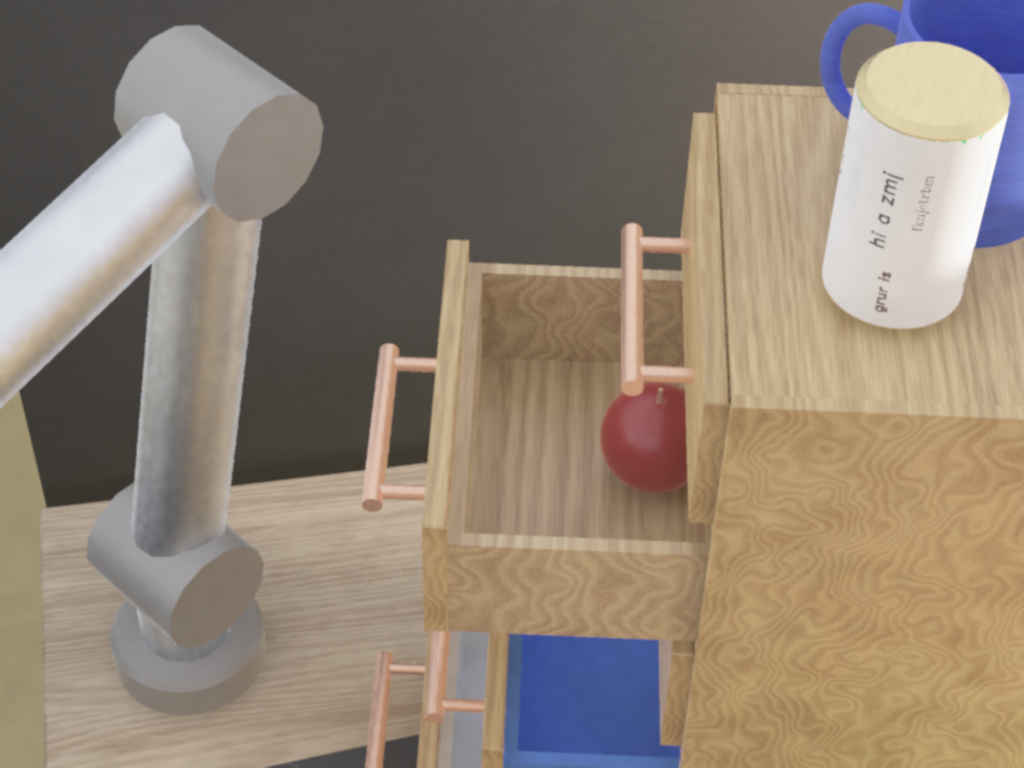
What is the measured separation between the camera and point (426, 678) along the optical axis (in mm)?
1285

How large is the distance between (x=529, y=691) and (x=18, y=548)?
1.284 metres

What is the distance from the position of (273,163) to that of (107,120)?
0.298 metres

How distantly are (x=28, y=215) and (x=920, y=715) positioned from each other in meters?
0.718

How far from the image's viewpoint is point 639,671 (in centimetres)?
127.7

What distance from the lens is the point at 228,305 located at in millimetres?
1178

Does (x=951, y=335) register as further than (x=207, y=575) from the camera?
No

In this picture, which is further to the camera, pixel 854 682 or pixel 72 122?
pixel 72 122

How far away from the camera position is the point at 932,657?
1037mm

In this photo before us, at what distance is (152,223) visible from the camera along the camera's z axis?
108.7cm

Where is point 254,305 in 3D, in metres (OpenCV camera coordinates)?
(-0.194, -0.059, 1.520)

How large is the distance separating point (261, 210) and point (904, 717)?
0.447 m

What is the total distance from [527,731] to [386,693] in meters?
0.122

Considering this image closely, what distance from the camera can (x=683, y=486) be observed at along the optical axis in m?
1.126

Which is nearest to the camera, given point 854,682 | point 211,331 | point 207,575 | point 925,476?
point 925,476

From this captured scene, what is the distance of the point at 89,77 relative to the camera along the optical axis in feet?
4.407

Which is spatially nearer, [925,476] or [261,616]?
[925,476]

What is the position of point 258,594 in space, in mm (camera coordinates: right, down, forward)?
(-182, 151, 1449)

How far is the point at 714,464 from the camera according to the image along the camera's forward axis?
37.46 inches

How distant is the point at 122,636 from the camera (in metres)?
1.379

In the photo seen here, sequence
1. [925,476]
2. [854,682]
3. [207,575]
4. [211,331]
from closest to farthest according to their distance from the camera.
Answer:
1. [925,476]
2. [854,682]
3. [211,331]
4. [207,575]

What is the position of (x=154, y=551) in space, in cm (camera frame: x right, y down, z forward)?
(-22.8, 10.7, 129.1)

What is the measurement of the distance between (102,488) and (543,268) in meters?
0.625
